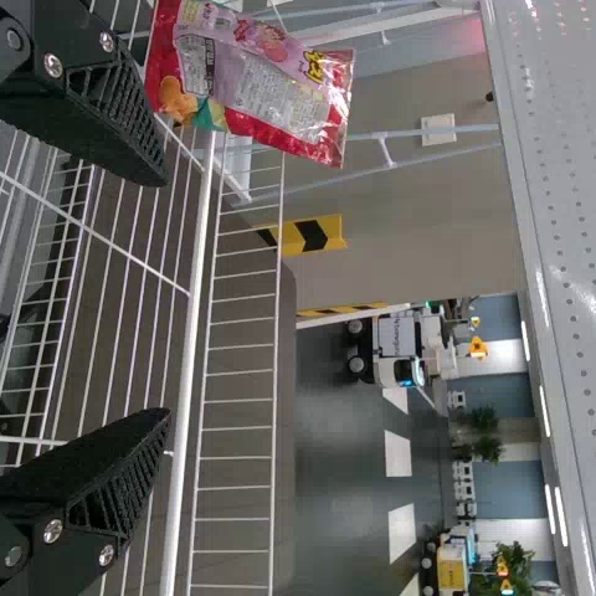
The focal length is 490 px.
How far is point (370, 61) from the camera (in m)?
1.916
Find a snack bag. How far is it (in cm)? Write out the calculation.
Pixel: (224, 71)
Edges: (150, 49), (349, 106)
Span in pixels = sqrt((349 - 150)**2 + (106 - 49)**2) = 207 px
Real span ~ 21.5 cm
Depth = focal length * real span / span in pixels = 490 * 21.5 / 207 = 50.9 cm
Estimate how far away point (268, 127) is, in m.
0.517
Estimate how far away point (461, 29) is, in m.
1.797
